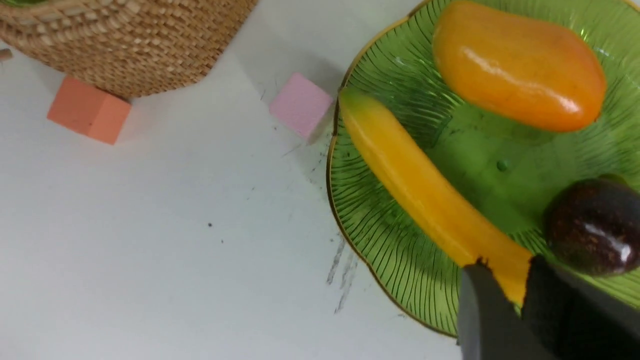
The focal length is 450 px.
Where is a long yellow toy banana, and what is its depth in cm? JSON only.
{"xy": [447, 218], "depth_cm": 27.1}
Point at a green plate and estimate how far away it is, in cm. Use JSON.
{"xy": [507, 163], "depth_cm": 33.2}
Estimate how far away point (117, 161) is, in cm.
35.8
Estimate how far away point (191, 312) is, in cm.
34.5
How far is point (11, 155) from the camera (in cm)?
36.5
